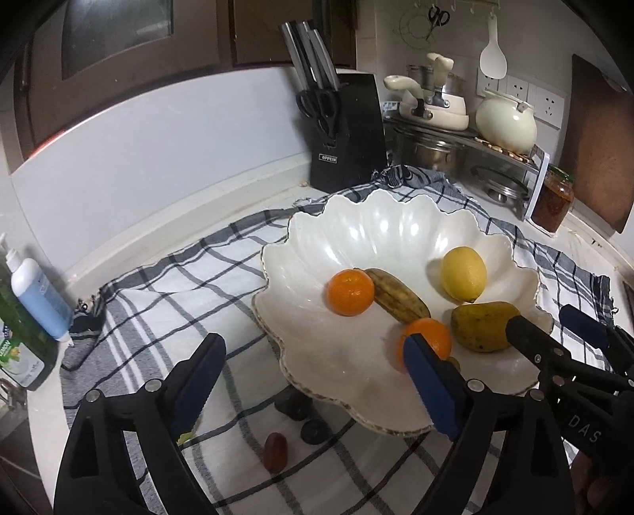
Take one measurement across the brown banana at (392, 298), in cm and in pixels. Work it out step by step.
Actual span ≈ 3.2 cm
Endpoints: (383, 309), (404, 284)
Span in pixels = sqrt((404 - 383)^2 + (309 - 284)^2) = 33 px
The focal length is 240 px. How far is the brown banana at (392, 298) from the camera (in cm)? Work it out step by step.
Depth = focal length * actual span / span in pixels = 240 * 3.2 / 33 = 23.3 cm
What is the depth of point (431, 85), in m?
0.372
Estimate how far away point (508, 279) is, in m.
0.212
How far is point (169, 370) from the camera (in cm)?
20.0
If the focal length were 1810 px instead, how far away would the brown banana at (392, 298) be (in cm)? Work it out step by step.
Depth = focal length * actual span / span in pixels = 1810 * 3.2 / 33 = 175.5 cm
